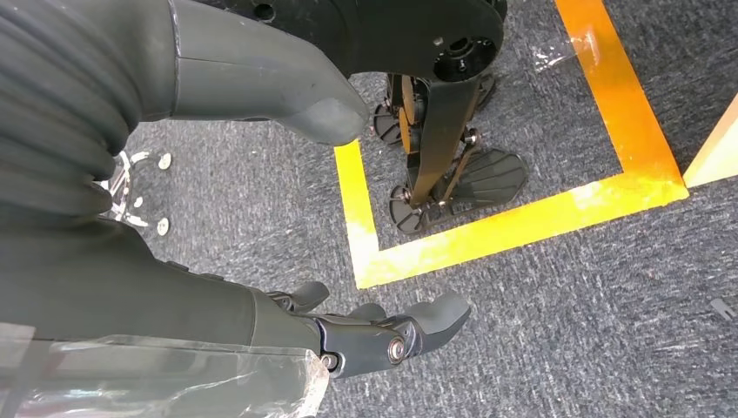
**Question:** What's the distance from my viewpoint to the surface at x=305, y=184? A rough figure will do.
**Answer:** Approximately 90cm

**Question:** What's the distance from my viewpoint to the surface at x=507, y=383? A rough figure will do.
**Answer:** Approximately 60cm

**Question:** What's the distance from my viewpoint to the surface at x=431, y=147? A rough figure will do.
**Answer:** Approximately 46cm

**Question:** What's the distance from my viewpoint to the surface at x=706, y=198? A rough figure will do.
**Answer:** Approximately 53cm

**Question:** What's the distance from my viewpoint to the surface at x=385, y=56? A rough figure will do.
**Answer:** Approximately 27cm

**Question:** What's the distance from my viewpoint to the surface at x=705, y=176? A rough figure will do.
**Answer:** Approximately 51cm

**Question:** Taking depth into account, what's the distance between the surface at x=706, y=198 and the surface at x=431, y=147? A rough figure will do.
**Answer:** Approximately 42cm

